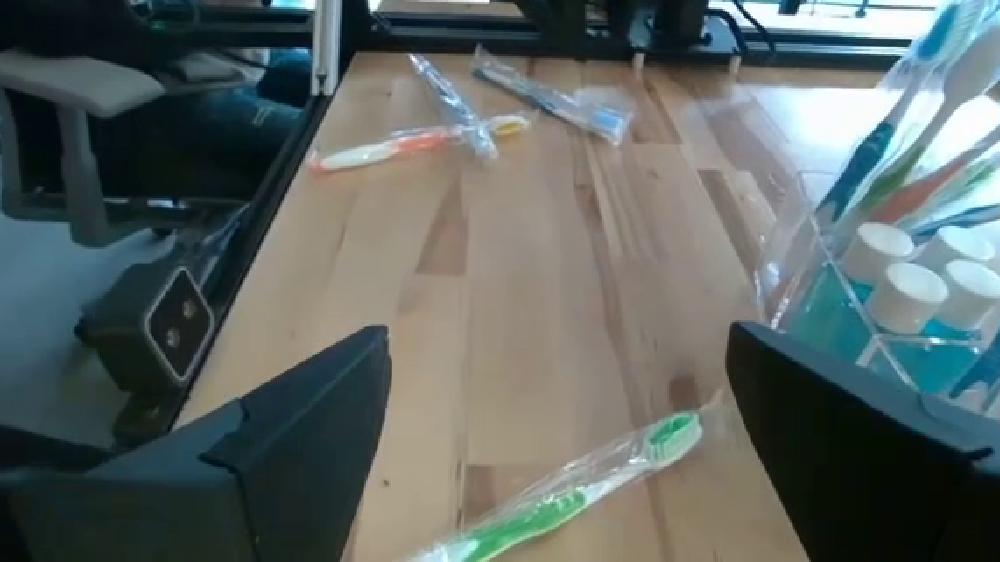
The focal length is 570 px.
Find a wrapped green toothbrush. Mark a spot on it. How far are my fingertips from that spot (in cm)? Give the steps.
Where the fingertips would meet: pixel (569, 340), depth ≈ 10.9 cm
Wrapped green toothbrush: pixel (577, 484), depth ≈ 24.3 cm
Forward = object depth − fingertip depth = 24.3 − 10.9 = 13.4 cm
Right of the fingertips ≈ 1.6 cm
Down from the fingertips ≈ 8.5 cm
Total distance = √(forward² + right² + down²) = √(13.4² + 1.6² + 8.5²) = 15.9 cm
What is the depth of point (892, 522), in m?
0.067
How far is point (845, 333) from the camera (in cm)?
24.6
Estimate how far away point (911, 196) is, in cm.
25.1
